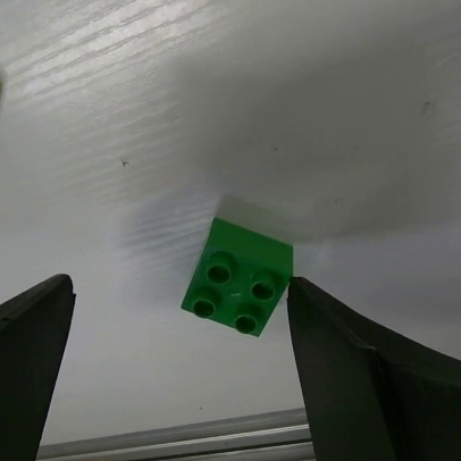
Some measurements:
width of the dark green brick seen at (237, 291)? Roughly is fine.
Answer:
Looks like 31 mm.
